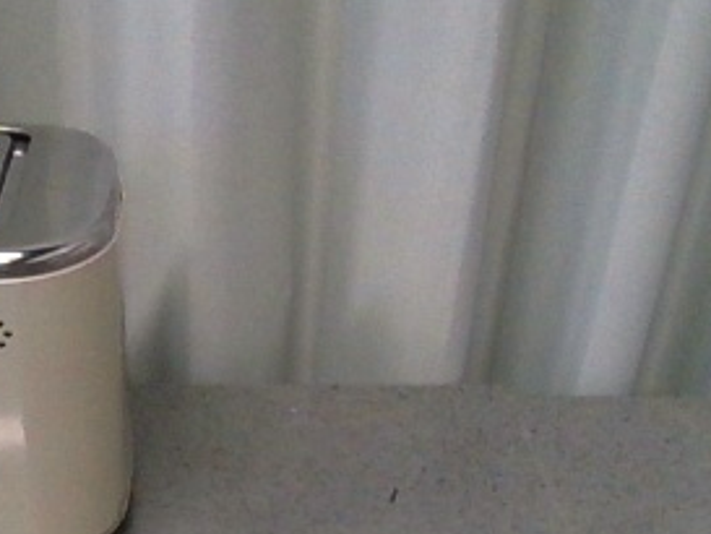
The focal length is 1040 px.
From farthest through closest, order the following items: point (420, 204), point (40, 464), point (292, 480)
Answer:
point (420, 204), point (292, 480), point (40, 464)

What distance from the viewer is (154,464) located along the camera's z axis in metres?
0.56

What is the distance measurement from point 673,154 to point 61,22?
0.35 metres

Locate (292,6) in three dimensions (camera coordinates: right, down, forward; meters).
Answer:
(-0.036, -0.142, 0.580)

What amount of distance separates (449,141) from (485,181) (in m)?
0.03

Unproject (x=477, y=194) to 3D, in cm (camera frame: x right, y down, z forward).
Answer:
(6.6, -4.0, 60.2)

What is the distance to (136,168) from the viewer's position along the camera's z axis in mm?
610

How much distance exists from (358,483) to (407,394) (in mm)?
100

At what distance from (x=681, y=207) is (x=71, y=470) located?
14.89 inches

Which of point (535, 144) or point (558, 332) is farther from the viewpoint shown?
point (558, 332)

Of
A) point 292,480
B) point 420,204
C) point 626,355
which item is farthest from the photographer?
point 626,355

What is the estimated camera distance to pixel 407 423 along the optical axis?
618 millimetres

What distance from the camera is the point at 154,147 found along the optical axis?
0.60 meters

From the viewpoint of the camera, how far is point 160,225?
2.023ft

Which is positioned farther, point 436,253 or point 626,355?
point 626,355

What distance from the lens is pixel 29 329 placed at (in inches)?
15.62

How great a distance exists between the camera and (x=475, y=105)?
22.71 inches

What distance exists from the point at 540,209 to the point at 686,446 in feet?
0.52

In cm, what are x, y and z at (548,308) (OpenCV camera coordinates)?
(11.7, 2.7, 67.7)

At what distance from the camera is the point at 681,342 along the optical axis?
69.1cm

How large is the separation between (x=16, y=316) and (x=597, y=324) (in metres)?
0.38

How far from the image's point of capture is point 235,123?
585mm
